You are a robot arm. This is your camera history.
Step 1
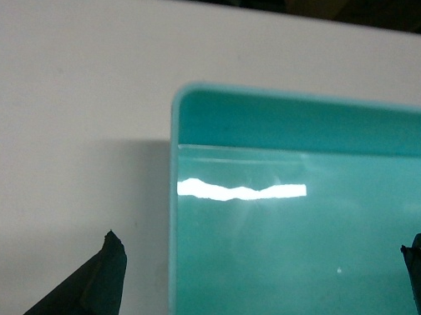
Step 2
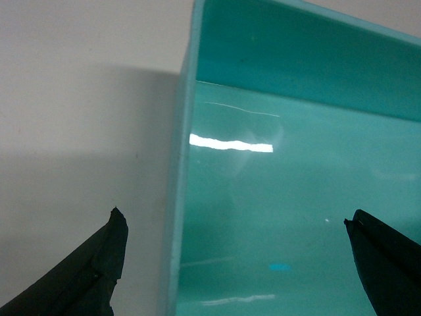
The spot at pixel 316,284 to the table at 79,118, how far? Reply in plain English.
Best guess: 219 mm.
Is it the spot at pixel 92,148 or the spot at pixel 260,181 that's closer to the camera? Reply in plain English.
The spot at pixel 92,148 is nearer the lens.
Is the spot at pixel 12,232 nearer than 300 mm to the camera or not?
Yes.
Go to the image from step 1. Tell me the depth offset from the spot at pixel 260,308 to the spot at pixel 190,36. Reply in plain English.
That's about 47 mm.
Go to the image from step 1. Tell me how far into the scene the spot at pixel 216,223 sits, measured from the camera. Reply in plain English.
The camera is 260 mm from the spot at pixel 216,223.
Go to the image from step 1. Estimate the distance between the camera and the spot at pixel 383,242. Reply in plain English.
Maybe 289 mm.
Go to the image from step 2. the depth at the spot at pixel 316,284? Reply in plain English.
Somewhere near 217 mm.
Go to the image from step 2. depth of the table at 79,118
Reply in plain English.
Looks like 174 mm.
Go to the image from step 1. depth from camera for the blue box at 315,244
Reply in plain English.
The blue box at 315,244 sits about 274 mm away.
